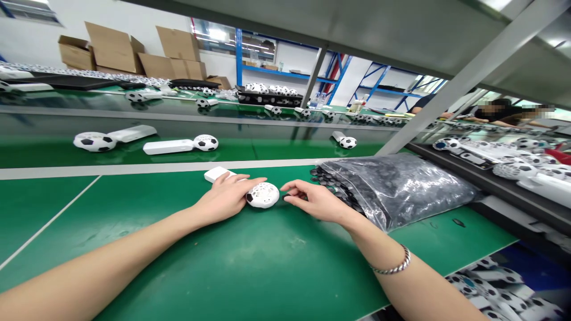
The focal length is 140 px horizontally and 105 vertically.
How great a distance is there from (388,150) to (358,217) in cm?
44.1

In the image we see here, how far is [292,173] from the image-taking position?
398 millimetres

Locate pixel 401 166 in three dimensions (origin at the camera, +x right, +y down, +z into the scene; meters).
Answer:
(0.341, 0.022, 0.396)

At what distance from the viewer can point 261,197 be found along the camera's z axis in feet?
0.826

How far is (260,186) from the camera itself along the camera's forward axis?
26.5cm

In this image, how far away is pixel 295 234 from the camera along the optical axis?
0.255 m

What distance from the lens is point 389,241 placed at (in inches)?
7.63

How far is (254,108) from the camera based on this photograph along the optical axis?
1053mm

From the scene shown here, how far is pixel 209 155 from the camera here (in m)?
0.447

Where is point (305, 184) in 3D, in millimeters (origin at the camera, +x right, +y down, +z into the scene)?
(42, 56, 243)

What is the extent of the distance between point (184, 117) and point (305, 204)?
1084mm

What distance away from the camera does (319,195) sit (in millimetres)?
219

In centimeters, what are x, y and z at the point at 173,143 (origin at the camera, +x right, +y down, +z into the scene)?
(-29.9, -6.3, 38.8)

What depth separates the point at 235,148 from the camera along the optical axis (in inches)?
22.00
